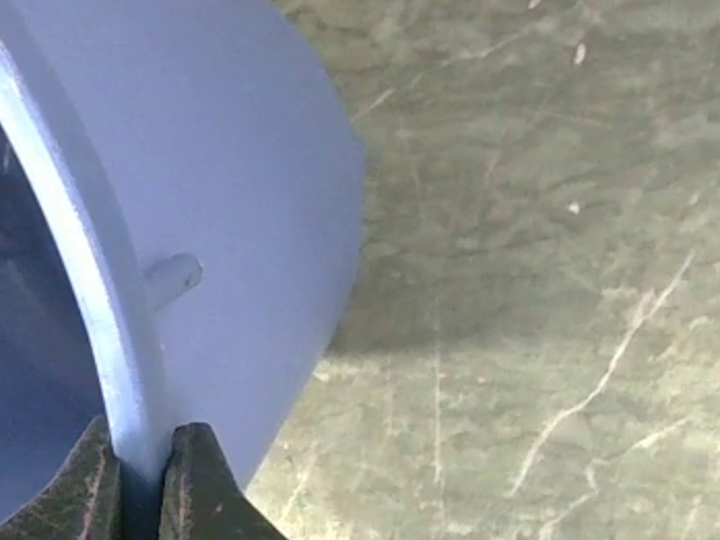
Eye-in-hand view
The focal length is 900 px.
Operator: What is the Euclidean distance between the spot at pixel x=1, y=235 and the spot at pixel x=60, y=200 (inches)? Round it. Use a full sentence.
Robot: In the real scene, the spot at pixel x=1, y=235 and the spot at pixel x=60, y=200 are separated by 7 in, point to point.
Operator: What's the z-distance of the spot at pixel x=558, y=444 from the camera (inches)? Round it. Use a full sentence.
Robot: From the viewpoint of this photo, the spot at pixel x=558, y=444 is 17 in away.
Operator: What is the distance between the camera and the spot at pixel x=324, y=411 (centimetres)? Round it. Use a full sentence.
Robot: The spot at pixel x=324, y=411 lies at roughly 45 cm from the camera.
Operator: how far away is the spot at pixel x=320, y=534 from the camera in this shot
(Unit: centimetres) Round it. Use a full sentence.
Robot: The camera is separated from the spot at pixel x=320, y=534 by 45 cm.
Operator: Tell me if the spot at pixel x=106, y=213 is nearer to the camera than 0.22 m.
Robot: yes
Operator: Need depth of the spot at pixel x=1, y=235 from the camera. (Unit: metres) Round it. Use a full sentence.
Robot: The spot at pixel x=1, y=235 has a depth from the camera of 0.28 m.
